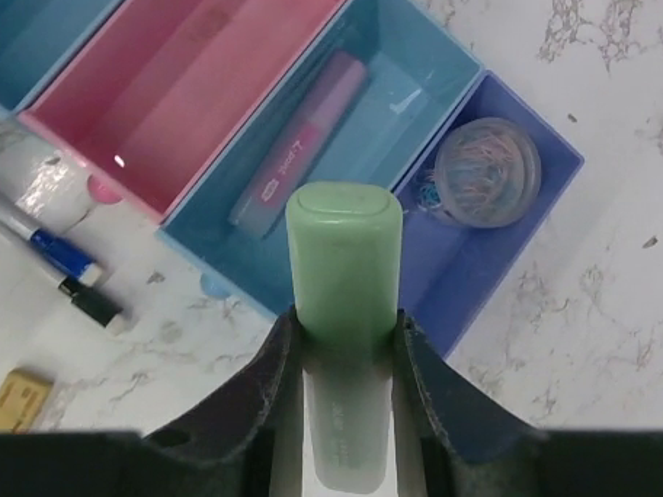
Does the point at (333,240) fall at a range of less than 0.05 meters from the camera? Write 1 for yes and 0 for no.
0

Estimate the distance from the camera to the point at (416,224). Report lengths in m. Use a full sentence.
The range from the camera to the point at (416,224) is 0.353 meters.

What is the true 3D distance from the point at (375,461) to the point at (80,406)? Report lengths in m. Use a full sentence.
Going straight from the point at (375,461) to the point at (80,406) covers 0.218 meters.

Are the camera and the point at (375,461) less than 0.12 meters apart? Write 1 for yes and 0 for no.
0

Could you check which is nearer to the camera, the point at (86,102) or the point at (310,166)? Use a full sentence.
Of the point at (86,102) and the point at (310,166), the one in front from the camera's view is the point at (86,102).

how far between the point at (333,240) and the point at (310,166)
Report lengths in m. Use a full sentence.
Going straight from the point at (333,240) to the point at (310,166) covers 0.228 meters.

